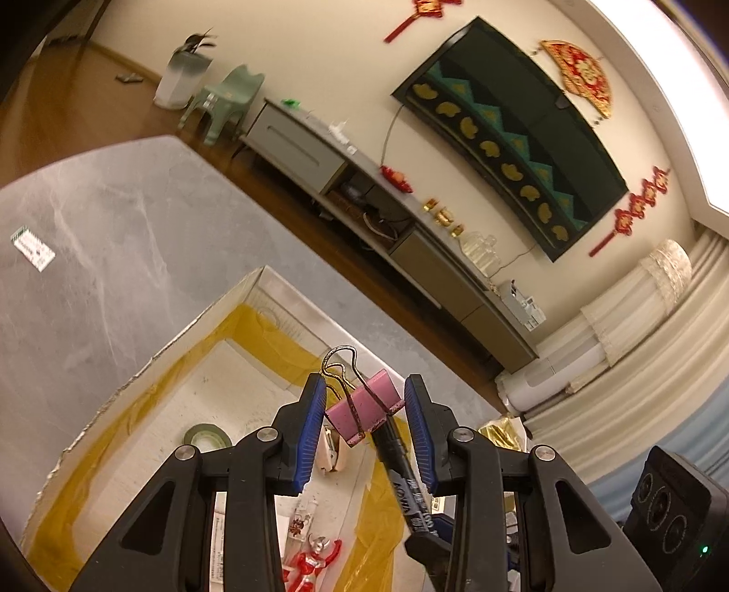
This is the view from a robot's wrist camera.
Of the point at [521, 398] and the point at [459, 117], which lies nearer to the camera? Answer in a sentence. Out of the point at [521, 398] and the point at [459, 117], closest to the camera is the point at [459, 117].
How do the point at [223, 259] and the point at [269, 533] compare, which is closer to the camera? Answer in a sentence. Of the two, the point at [223, 259] and the point at [269, 533], the one nearest the camera is the point at [269, 533].
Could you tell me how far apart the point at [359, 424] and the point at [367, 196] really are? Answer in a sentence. The 3D distance between the point at [359, 424] and the point at [367, 196] comes to 1.75 metres.
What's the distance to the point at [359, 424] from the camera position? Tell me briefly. The point at [359, 424] sits 0.11 metres from the camera.
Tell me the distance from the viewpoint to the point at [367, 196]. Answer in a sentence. The point at [367, 196] lies at roughly 1.68 metres from the camera.
